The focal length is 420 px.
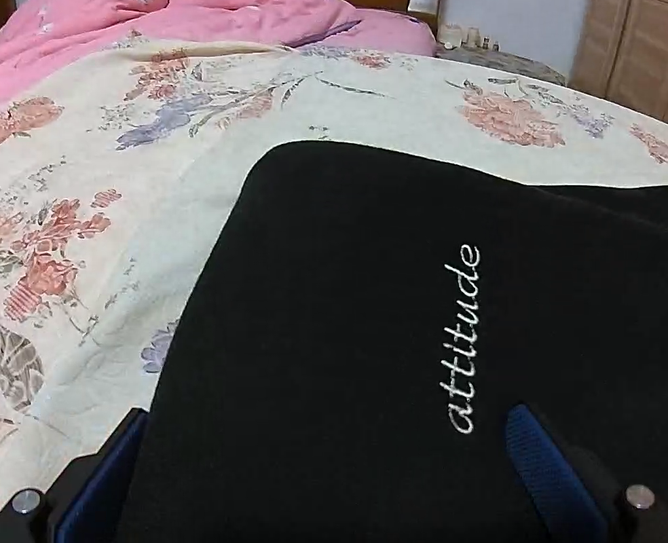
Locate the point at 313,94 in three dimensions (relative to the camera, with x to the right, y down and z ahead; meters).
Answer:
(-0.016, -0.143, 0.315)

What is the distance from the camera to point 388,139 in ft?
0.853

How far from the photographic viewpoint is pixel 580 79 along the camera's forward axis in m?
1.343

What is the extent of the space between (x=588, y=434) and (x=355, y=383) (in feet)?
0.228

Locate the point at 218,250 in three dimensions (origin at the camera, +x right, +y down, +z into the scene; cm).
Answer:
(-3.7, -0.7, 13.0)

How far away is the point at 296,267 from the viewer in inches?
4.91

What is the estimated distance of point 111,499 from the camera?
7.3 centimetres

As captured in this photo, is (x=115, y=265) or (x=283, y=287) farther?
(x=115, y=265)

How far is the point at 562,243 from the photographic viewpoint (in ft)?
0.441

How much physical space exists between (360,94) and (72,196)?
8.94 inches

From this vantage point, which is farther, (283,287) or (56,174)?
(56,174)

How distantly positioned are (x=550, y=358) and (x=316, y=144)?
11.4cm

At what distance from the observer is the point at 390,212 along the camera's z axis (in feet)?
0.451

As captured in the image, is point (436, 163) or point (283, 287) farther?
point (436, 163)

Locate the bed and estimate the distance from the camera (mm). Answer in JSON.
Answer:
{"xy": [63, 189], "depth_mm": 218}

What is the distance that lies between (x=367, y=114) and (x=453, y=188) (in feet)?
0.547

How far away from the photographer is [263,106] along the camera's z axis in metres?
0.298

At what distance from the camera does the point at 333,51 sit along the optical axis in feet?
1.349
